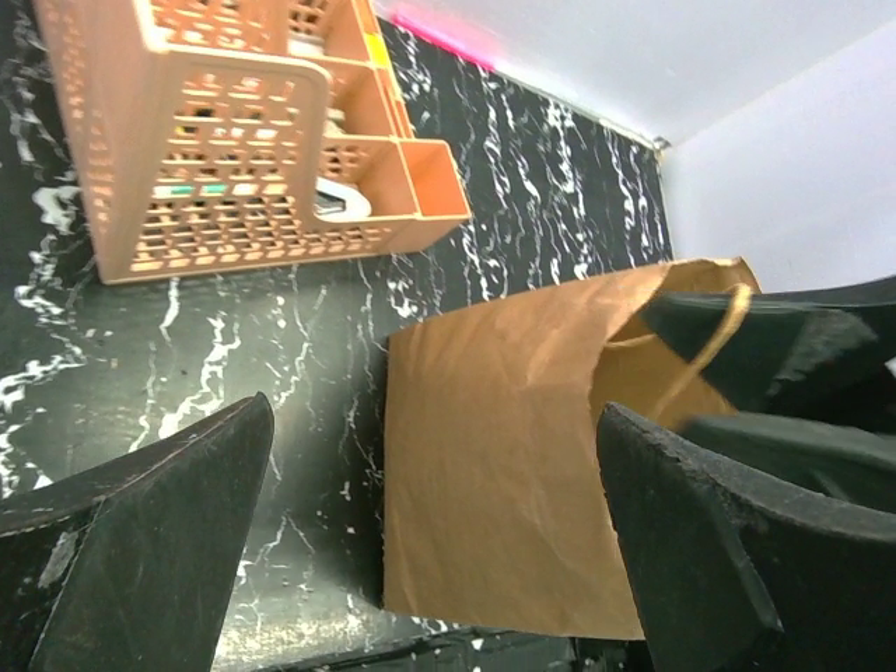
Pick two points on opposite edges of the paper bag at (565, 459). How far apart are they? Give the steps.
True size ≈ 20.7 cm
Endpoints: (557, 634), (574, 282)
Size in the image = √((574 - 557)² + (634 - 282)²) = 352 px
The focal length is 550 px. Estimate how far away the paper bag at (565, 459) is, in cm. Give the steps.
Depth = focal length × true size / size in the image = 550 × 20.7 / 352 = 32.3 cm
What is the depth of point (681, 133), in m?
0.977
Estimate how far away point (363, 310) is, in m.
0.551
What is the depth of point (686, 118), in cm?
93.5
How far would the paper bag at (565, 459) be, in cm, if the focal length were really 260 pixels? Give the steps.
Depth = focal length × true size / size in the image = 260 × 20.7 / 352 = 15.3 cm
